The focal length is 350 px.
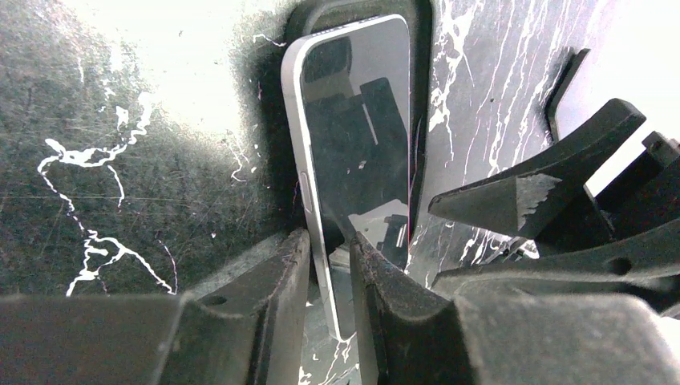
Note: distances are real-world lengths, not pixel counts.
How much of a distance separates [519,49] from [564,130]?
0.622ft

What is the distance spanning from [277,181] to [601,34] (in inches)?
16.62

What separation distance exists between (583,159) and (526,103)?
0.412 feet

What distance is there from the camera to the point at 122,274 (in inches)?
4.49

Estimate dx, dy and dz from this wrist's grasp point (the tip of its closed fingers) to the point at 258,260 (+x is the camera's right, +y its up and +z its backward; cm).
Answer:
(-3.1, -1.1, -0.5)

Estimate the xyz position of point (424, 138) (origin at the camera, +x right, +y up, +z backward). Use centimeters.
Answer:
(5.3, 3.3, -20.2)

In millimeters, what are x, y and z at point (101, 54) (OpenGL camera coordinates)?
(-59, 36, -87)

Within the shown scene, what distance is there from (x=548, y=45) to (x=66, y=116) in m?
0.329

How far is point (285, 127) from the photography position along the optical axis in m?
0.136

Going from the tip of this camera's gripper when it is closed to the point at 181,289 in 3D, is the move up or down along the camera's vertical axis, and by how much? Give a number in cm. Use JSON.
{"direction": "down", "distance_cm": 1.8}

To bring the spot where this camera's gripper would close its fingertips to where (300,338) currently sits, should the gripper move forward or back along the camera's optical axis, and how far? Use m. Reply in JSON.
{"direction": "back", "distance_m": 0.030}

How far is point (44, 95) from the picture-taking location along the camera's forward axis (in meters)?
0.083

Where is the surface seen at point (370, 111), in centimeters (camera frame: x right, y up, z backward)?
(1.5, 3.4, -13.9)

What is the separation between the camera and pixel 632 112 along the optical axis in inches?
6.93

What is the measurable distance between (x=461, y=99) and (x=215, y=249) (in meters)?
0.174

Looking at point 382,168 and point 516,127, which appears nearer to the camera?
point 382,168

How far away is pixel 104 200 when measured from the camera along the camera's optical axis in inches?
4.00

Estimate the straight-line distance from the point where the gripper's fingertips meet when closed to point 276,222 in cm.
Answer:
2.4

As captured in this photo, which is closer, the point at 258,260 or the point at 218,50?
the point at 218,50

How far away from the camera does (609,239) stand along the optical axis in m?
0.180

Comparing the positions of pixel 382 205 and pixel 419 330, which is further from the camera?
pixel 382 205

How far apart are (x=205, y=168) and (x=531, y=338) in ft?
0.361

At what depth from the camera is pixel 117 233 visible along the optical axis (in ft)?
0.353

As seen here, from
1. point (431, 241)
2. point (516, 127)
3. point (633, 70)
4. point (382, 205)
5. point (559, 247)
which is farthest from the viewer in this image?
point (633, 70)

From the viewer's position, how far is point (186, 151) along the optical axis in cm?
11.2

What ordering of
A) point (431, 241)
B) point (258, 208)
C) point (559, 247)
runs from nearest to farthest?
point (258, 208) → point (559, 247) → point (431, 241)

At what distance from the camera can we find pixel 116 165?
100mm
